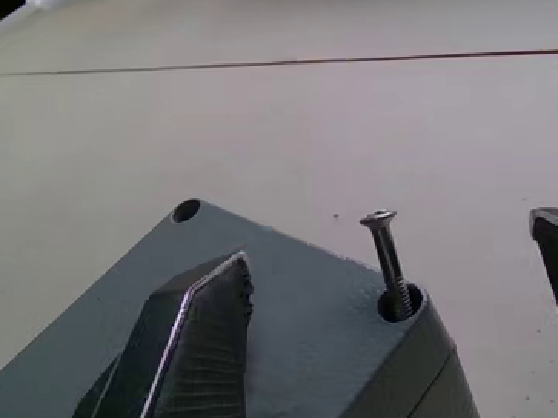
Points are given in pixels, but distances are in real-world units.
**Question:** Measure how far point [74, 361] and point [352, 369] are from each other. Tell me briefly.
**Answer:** Close to 67 mm.

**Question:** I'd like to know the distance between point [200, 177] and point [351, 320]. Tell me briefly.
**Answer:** Just about 172 mm.

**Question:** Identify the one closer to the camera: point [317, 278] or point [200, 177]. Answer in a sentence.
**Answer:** Pretty sure it's point [317, 278].

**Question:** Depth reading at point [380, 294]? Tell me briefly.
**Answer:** 103 mm from the camera.

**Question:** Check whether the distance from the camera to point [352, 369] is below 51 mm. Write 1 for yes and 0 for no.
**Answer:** 0

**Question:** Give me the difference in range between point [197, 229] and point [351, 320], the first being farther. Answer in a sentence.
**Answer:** Point [197, 229] is farther by 47 mm.

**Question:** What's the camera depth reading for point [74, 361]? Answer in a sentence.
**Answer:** I'd say 132 mm.

